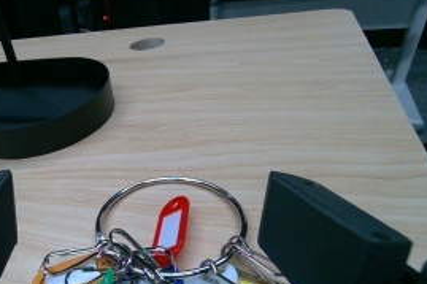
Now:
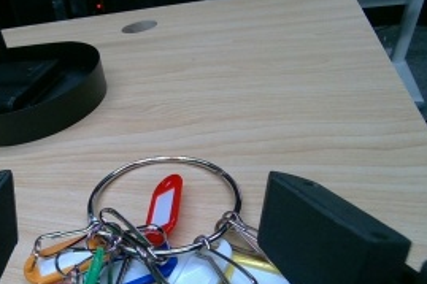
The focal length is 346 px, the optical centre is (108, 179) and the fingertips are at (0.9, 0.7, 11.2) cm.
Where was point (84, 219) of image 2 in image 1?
[92, 237]
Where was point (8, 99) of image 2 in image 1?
[17, 112]
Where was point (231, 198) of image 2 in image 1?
[237, 222]
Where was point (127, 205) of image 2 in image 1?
[134, 224]
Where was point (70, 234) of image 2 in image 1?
[79, 251]
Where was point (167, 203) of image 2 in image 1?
[174, 225]
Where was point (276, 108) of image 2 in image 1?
[282, 133]
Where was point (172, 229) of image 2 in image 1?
[179, 251]
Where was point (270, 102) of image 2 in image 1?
[276, 126]
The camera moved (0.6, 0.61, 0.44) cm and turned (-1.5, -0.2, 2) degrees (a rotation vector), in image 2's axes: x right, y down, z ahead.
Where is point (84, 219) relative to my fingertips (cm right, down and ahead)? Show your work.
Match in image 1: (92, 237)
Lens distortion: small
Without the rotation = (92, 237) rotated by (1.5, 0.2, -2) degrees = (95, 228)
Parallax in x = 95 - 84 = 11 px
Pixels from centre = 95 - 108 = -13 px
Depth = (focal length · move right - pixels from centre · move ahead) / parallax = (346 · 0.6 - (-13) · 0.44) / 11 = (207.6 - (-5.72)) / 11 = 213.32 / 11 = 19.4 cm
Right of the camera = (x - centre x) · depth / focal length = (84 - 108) · 19.4 / 346 = -1.3 cm
Down from the camera = (y - centre y) · depth / focal length = (219 - 179) · 19.4 / 346 = 2.2 cm
From the fingertips = (right, down, depth) - fingertips = (-1.3, 2.2, 19.4) - (0.9, 0.7, 11.2) = (-2.2, 1.5, 8.2) cm
Would the fingertips close on that exact spot? no
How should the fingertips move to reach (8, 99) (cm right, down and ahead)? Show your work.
Match in image 1: (17, 112)
Lens distortion: small
Without the rotation = (17, 112) rotated by (1.5, 0.2, -2) degrees = (15, 106)
Parallax in x = 15 - 8 = 7 px, too small to triangulate
Depth ≈ 31.3 cm
Right of the camera = (x - centre x) · depth / focal length = (8 - 108) · 31.3 / 346 = -9.0 cm
Down from the camera = (y - centre y) · depth / focal length = (99 - 179) · 31.3 / 346 = -7.2 cm
From the fingertips = (right, down, depth) - fingertips = (-9.0, -7.2, 31.3) - (0.9, 0.7, 11.2) = (-9.9, -7.9, 20.1) cm
Would the fingertips close on that exact spot? no
